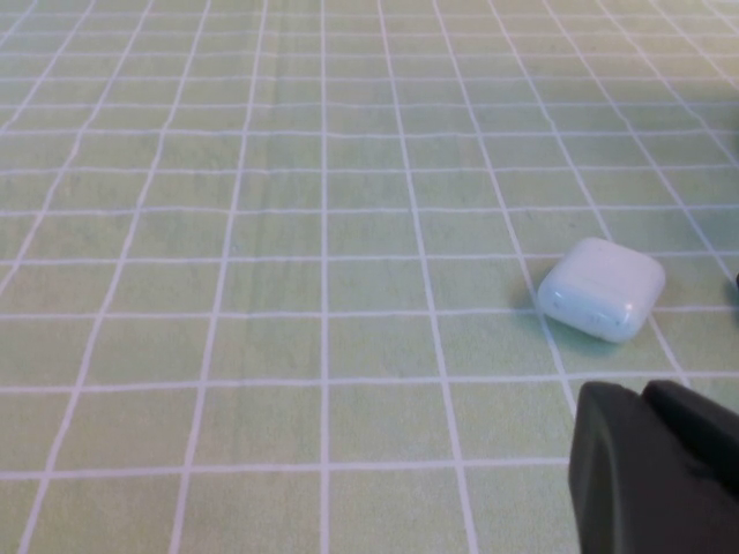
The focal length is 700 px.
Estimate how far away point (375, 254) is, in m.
0.340
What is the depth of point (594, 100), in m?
0.465
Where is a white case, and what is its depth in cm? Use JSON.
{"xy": [601, 290], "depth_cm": 29.2}
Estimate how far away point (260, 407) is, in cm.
26.8
